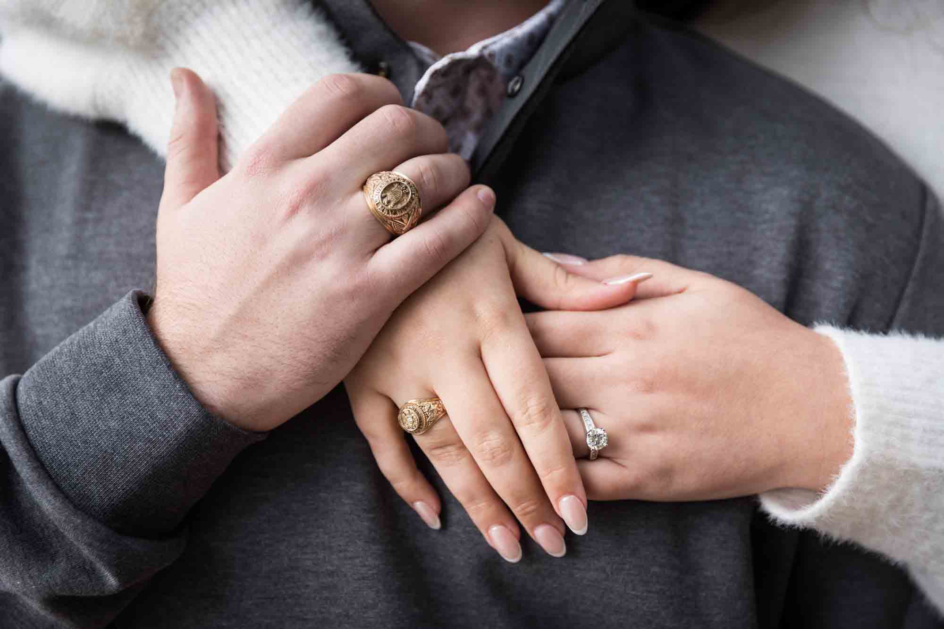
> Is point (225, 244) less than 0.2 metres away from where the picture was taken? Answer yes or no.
no
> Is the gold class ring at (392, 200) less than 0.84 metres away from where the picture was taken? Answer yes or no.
yes
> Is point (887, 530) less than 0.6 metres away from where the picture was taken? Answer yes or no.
yes
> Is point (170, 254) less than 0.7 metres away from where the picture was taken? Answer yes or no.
yes
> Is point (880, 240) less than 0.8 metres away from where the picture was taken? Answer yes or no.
yes
